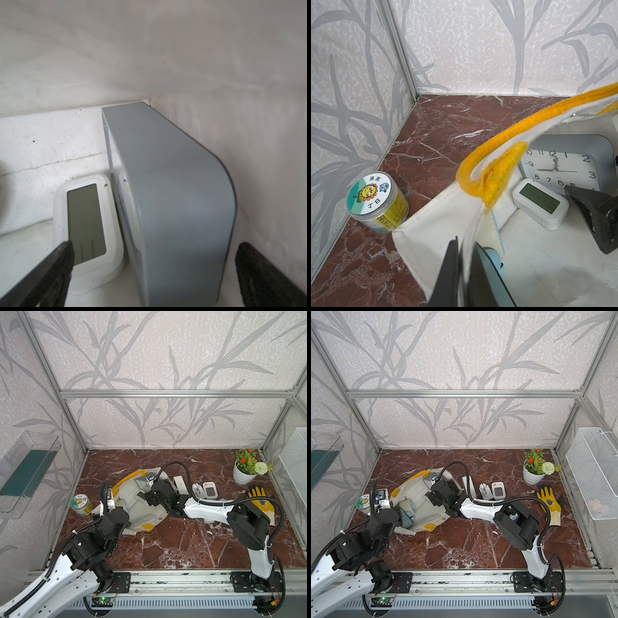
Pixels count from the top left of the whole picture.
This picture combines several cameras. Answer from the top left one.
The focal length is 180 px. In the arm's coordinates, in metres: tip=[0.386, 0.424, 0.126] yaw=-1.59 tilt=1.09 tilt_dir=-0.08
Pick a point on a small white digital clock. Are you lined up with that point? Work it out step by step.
Small white digital clock: at (86, 221)
Going straight down, the gripper lands at: (144, 263)
Offset right in the image ≈ -0.056 m
Offset up in the image ≈ 0.031 m
Image right, in the arm's axes = (cos(yaw), sin(yaw)) = (cos(-1.59), sin(-1.59)) = (-0.019, -1.000)
Image up, in the arm's axes = (-sin(yaw), cos(yaw)) = (1.000, -0.019)
Move = offset right * image right + offset up * image up = -0.056 * (-0.019, -1.000) + 0.031 * (1.000, -0.019) = (0.032, 0.055) m
Target = tip + move = (0.386, 0.424) + (0.032, 0.055) = (0.418, 0.479) m
Distance to move = sqrt(0.032^2 + 0.055^2) = 0.064 m
Lined up (within 0.02 m)? 0.064 >= 0.02, so no
